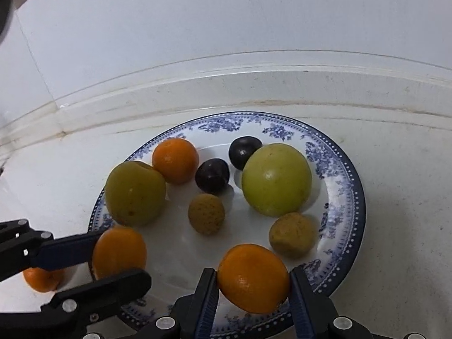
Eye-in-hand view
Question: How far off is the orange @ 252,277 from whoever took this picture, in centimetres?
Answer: 10.2 centimetres or so.

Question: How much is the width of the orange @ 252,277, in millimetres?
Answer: 33 millimetres or so.

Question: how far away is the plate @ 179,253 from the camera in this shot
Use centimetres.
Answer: Roughly 16.8 centimetres.

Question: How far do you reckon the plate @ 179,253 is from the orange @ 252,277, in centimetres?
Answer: About 8.4 centimetres, straight-line.

